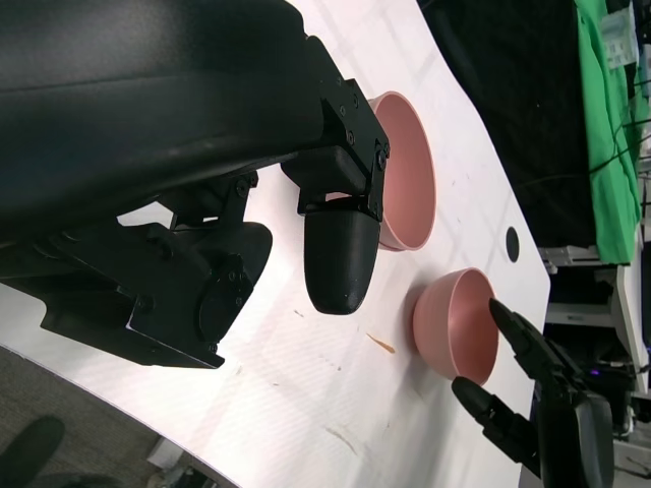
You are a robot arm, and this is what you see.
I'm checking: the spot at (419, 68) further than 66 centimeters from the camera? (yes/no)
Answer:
no
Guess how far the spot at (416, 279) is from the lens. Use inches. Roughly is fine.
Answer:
17 inches
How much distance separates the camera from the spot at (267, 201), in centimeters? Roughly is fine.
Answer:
29 centimeters
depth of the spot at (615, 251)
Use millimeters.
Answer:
1021 millimeters
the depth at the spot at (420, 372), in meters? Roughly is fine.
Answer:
0.42 meters
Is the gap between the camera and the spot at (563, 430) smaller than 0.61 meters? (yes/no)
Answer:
yes
